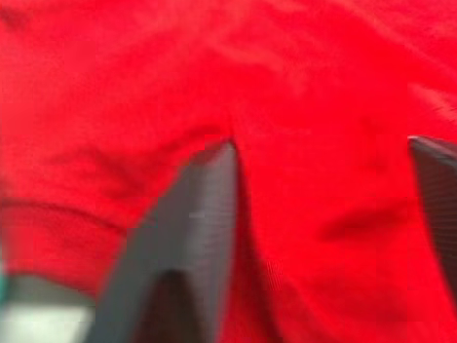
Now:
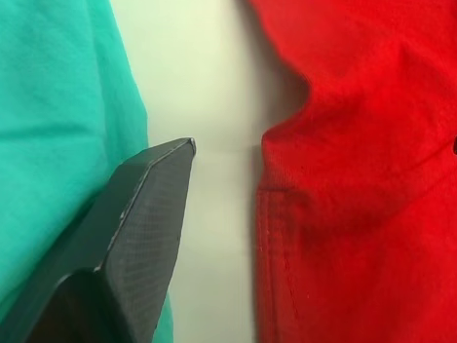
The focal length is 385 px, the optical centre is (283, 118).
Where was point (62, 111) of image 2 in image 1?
out of view
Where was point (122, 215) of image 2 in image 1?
on the gripper
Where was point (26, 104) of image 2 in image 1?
out of view
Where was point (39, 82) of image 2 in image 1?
out of view
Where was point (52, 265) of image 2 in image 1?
on the gripper
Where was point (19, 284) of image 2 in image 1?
on the gripper
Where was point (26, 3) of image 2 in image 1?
out of view
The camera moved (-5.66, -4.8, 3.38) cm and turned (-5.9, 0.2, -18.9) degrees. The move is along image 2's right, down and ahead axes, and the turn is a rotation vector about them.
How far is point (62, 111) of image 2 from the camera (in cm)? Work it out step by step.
Match in image 1: out of view, so can't triangulate
Estimated depth ≈ 7.7 cm
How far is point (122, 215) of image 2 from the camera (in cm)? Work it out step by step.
Match in image 1: it moves with the camera, so can't triangulate
Estimated depth ≈ 6.0 cm
